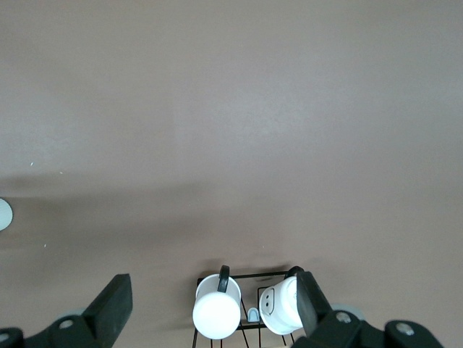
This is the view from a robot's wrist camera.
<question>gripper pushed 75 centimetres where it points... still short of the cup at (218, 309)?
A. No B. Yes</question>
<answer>A</answer>
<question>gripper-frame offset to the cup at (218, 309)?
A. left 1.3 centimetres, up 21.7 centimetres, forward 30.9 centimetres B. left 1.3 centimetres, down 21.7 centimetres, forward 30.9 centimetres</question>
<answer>B</answer>
